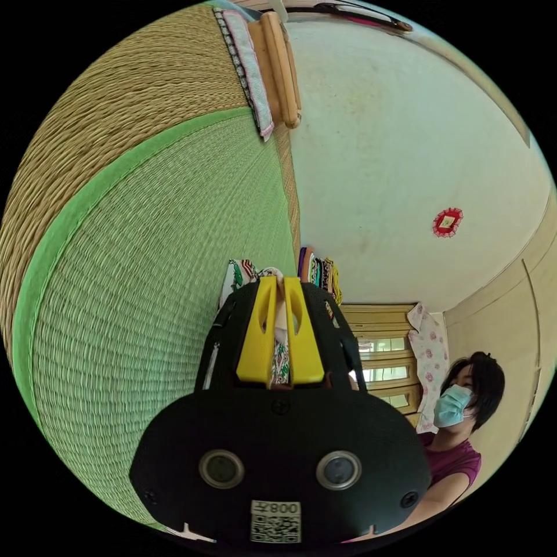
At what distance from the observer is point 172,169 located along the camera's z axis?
0.126 metres

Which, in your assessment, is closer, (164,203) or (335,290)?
(164,203)

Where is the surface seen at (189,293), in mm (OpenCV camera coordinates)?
(-111, 13, 177)

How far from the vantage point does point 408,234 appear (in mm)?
1270

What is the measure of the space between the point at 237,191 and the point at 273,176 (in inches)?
13.58

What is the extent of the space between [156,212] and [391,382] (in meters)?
3.236

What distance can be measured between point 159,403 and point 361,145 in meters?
1.301

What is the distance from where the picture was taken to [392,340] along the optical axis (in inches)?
92.92

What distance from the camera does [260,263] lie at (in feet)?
1.500

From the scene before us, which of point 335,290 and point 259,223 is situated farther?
point 335,290

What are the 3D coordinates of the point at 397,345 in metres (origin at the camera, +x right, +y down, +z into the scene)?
(2.021, 1.089, 2.308)

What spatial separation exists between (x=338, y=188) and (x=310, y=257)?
28.01 inches

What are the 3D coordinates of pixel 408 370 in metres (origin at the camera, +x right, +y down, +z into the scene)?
(2.197, 1.507, 2.058)

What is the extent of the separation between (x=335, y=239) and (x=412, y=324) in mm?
2318

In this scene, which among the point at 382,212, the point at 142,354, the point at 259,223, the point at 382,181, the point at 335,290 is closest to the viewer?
the point at 142,354

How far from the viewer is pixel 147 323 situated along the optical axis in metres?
0.114

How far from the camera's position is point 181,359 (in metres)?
0.153

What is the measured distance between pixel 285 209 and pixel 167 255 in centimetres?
76.0

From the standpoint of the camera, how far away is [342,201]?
114.3cm

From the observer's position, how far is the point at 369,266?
1.818 m

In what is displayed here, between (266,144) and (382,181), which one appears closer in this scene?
(266,144)

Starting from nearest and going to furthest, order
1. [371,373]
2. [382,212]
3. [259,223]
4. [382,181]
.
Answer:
1. [259,223]
2. [382,181]
3. [382,212]
4. [371,373]

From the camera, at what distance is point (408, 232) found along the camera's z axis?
4.095ft
